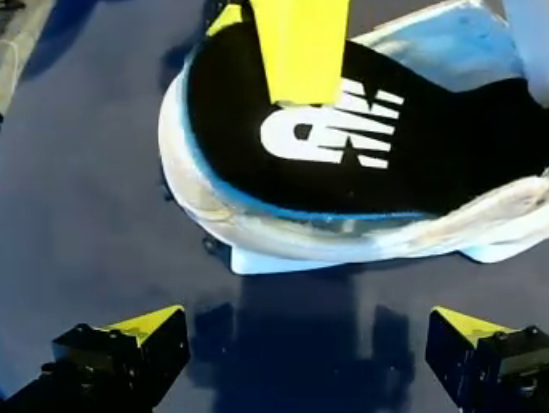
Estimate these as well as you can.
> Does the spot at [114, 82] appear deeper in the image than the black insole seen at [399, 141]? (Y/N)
Y
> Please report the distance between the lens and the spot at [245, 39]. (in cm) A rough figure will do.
8 cm
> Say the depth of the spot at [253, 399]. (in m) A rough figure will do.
0.18 m
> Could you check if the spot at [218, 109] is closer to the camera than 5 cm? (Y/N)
N
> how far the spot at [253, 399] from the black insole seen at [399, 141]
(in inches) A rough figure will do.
7 in
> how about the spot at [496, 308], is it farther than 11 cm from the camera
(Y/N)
Y
